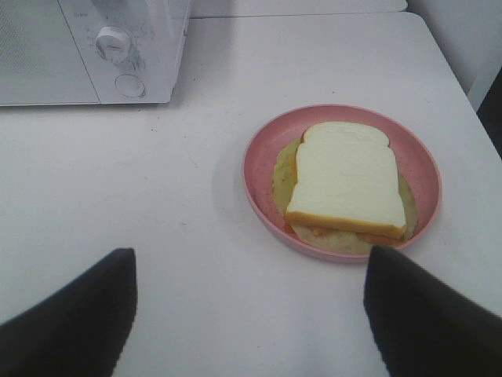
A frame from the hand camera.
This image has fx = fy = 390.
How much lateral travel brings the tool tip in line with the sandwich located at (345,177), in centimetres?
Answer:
9.9 cm to the right.
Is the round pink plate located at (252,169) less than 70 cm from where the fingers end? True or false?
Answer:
True.
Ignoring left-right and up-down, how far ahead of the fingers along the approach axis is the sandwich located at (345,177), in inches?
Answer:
10.1 in.
